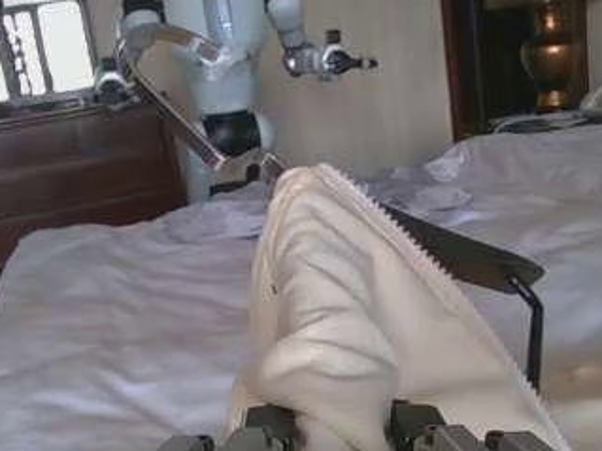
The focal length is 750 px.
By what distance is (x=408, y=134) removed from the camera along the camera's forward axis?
4058 mm

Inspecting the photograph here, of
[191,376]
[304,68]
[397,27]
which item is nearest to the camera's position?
[191,376]

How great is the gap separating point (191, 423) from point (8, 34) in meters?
3.074

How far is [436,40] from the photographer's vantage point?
4000mm

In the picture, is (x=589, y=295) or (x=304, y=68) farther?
(x=304, y=68)

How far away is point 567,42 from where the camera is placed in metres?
2.713

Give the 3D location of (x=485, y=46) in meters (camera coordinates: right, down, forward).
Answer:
(0.967, -0.935, 3.927)

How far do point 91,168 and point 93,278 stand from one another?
1937 millimetres

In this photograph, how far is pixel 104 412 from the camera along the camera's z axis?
76.9cm

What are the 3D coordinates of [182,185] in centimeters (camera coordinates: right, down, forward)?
(-52.5, -17.2, 329.9)

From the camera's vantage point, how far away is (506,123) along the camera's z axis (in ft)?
8.594

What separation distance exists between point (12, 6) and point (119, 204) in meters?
1.035

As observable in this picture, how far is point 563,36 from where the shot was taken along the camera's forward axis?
2.718 metres

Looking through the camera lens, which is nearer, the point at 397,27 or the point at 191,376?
the point at 191,376

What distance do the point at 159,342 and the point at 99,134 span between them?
239.0cm

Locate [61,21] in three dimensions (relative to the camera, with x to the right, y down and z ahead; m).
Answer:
(-1.096, -0.930, 3.419)

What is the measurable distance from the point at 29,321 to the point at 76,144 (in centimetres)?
214.3

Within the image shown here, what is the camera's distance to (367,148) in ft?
13.155

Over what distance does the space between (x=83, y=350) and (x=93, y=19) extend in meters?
2.855

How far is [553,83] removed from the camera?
9.064ft

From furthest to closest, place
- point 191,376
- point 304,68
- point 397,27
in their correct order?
point 397,27 > point 304,68 > point 191,376

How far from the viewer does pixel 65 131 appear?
10.210 ft
